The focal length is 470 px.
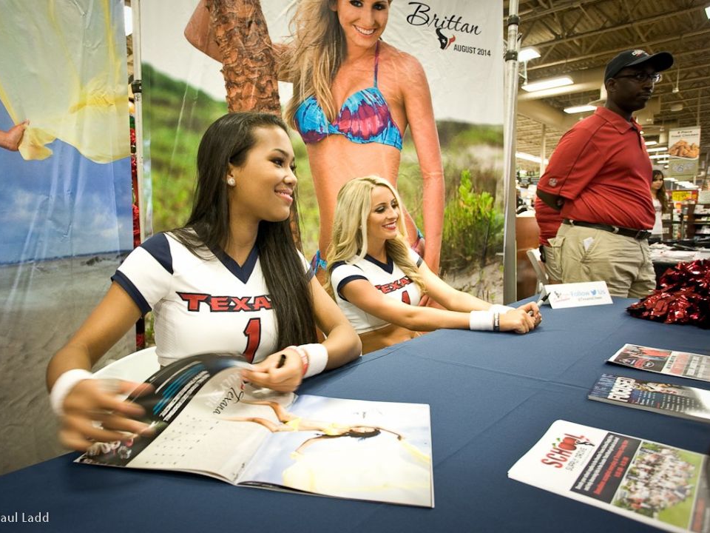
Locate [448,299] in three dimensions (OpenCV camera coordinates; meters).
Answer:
(0.41, 0.15, 2.10)

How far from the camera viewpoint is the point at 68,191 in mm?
1663

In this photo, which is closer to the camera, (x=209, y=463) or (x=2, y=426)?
(x=209, y=463)

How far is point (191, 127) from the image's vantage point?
78.7 inches

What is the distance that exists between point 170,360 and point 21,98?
104 centimetres

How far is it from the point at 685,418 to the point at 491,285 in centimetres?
232

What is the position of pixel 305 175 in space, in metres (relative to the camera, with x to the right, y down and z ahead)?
(-0.25, -0.45, 2.34)

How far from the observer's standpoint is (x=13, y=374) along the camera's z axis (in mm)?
1540

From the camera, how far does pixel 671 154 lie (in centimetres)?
801

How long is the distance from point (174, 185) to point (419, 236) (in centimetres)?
140

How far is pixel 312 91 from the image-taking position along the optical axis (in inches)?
90.8

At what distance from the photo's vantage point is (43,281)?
5.31ft

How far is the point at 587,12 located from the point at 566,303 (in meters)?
7.99

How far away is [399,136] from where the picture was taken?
8.65ft

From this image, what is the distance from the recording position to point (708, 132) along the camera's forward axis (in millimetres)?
15607

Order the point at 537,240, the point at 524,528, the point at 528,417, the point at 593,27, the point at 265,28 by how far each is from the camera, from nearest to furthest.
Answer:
1. the point at 524,528
2. the point at 528,417
3. the point at 265,28
4. the point at 537,240
5. the point at 593,27

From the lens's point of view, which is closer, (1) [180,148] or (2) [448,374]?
(2) [448,374]

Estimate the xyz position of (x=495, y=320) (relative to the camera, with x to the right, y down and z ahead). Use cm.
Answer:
(45, 18, 154)

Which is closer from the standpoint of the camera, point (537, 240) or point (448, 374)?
point (448, 374)

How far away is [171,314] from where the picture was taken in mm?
1307

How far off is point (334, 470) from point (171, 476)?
225mm

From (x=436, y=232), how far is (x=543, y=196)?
628 mm

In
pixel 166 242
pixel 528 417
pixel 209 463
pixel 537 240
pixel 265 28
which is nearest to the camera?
pixel 209 463
